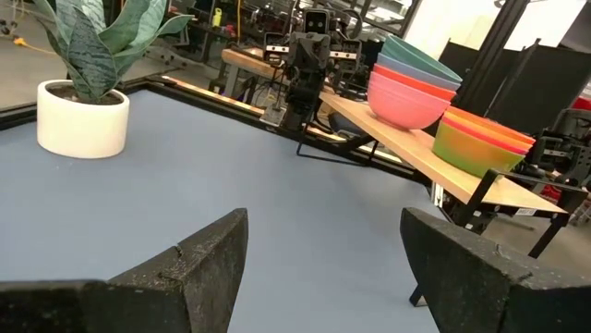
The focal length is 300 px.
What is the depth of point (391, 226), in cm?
53.7
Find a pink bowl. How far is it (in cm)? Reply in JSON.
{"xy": [404, 106], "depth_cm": 51.5}
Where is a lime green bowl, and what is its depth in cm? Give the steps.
Pixel: (471, 154)
Endpoints: (468, 172), (481, 141)
Span in pixels = √((481 - 468)² + (172 - 141)²) = 34 px
Physical span ≈ 4.3 cm
Depth = focal length × physical span / span in pixels = 300 × 4.3 / 34 = 37.9 cm
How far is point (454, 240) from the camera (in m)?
0.076
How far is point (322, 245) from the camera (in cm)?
40.9
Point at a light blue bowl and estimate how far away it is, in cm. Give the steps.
Pixel: (386, 61)
Endpoints: (378, 58), (456, 88)
Span in pixels = √((456 - 378)² + (88 - 58)²) = 84 px
Physical span ≈ 14.0 cm
Depth = focal length × physical span / span in pixels = 300 × 14.0 / 84 = 50.0 cm
